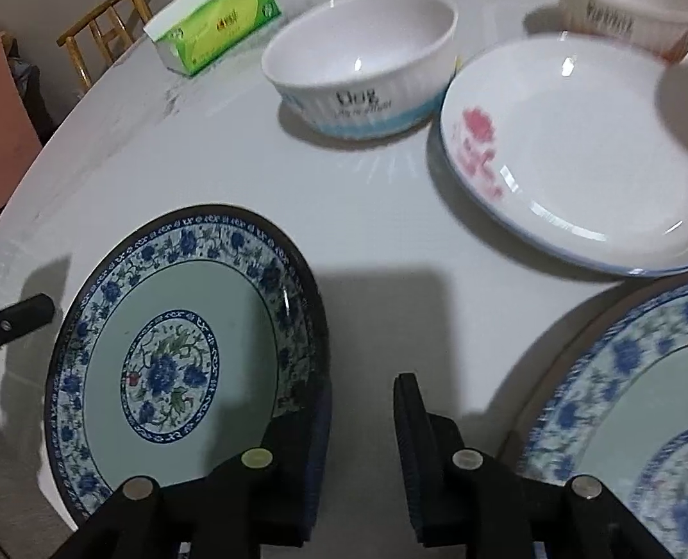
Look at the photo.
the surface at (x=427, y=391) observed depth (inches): 6
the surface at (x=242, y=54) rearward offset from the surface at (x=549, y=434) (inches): 10
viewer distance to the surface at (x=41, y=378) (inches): 9
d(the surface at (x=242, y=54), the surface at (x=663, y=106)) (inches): 15
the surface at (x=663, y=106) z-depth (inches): 6
